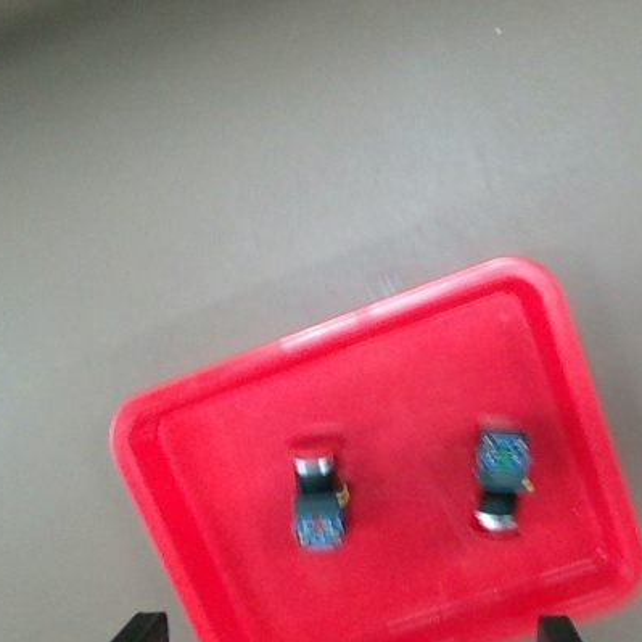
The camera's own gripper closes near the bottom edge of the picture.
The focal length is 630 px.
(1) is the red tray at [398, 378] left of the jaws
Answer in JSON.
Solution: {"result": false}
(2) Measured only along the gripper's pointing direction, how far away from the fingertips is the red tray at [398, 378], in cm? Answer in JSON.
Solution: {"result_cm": 29.2}
